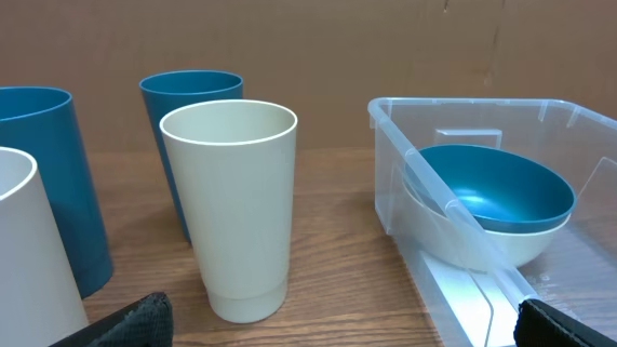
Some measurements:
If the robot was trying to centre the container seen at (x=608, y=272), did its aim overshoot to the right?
no

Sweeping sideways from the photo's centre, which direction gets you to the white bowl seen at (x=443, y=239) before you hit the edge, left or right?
right

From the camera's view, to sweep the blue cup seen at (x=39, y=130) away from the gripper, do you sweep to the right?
no

